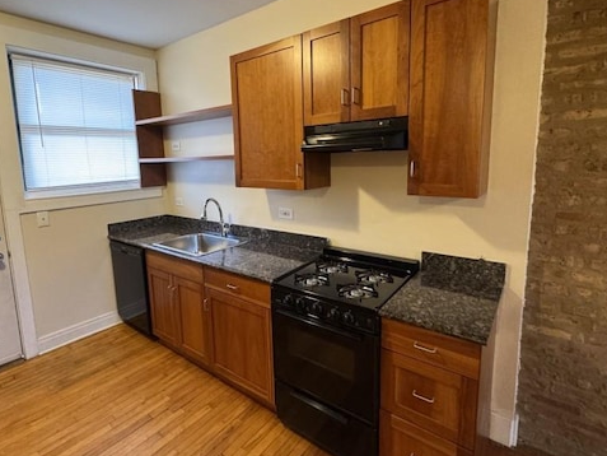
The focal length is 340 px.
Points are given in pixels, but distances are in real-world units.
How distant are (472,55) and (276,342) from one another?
171cm

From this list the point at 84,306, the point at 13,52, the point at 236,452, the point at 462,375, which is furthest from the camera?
the point at 84,306

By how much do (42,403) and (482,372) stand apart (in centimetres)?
261

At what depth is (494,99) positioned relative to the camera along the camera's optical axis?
1.69 meters

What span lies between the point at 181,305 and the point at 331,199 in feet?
4.45

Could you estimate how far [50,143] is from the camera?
267 cm

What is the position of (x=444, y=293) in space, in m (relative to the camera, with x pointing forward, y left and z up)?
(1.80, -0.70, -0.32)

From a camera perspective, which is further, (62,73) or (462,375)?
(62,73)

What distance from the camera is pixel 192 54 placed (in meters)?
2.90

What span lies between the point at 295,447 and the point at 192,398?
2.55ft

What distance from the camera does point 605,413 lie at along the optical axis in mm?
1748

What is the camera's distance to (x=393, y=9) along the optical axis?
5.15 ft

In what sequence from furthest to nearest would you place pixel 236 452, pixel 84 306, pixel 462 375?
pixel 84 306, pixel 236 452, pixel 462 375

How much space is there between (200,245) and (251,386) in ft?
4.40

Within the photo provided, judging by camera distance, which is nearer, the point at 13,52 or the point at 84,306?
the point at 13,52

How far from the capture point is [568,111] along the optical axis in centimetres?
158

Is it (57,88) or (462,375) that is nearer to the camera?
(462,375)

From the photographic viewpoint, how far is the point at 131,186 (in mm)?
3218

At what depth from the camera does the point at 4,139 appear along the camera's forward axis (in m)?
2.34

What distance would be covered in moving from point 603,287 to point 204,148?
9.11ft

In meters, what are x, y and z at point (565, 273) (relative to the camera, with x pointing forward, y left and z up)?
(1.71, -1.21, -0.20)

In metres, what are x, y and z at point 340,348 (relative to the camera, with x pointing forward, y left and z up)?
(1.72, -0.17, -0.58)

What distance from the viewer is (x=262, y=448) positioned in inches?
76.7
